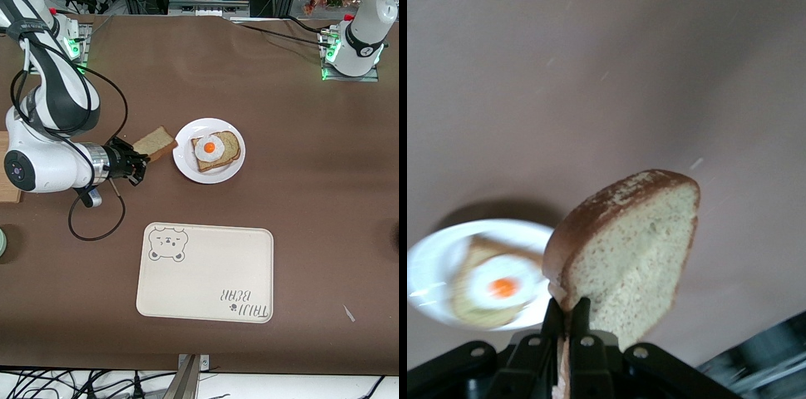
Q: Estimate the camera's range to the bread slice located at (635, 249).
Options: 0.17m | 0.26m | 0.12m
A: 0.17m
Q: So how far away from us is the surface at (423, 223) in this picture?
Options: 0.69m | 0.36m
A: 0.36m
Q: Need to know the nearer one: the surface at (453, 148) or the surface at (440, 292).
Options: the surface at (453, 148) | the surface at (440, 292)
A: the surface at (453, 148)
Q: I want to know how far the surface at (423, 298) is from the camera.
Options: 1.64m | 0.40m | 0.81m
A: 0.40m
